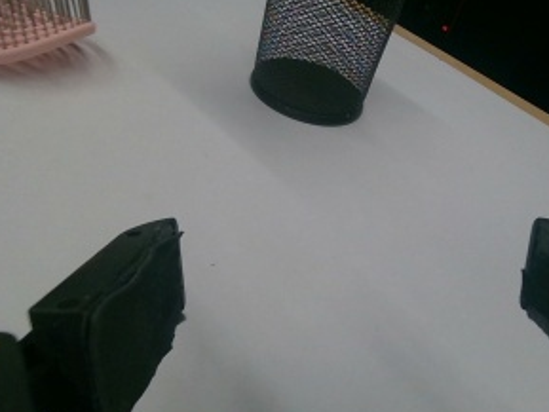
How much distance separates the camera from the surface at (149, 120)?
roughly 23.6 cm
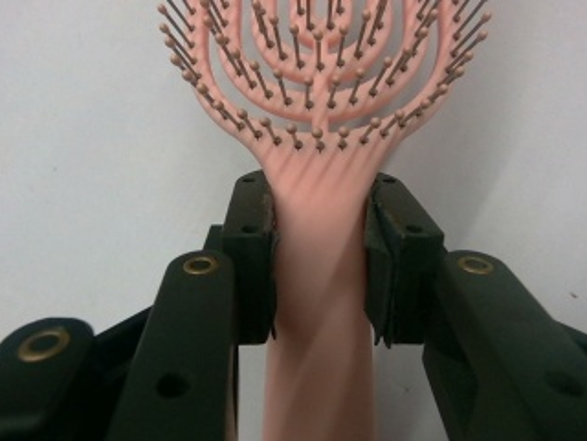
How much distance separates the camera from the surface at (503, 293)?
roughly 6.7 cm
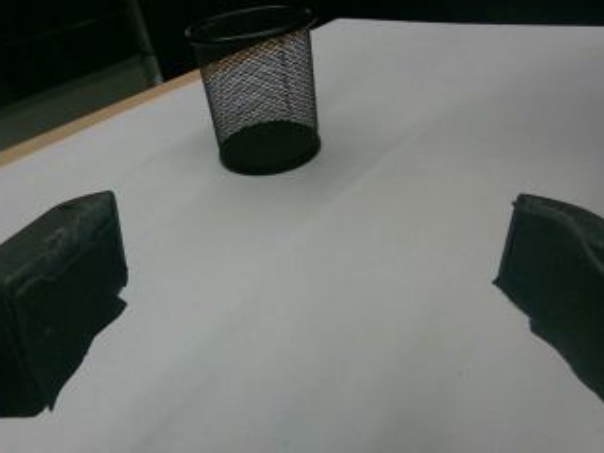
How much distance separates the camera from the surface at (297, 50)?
roughly 26.7 cm
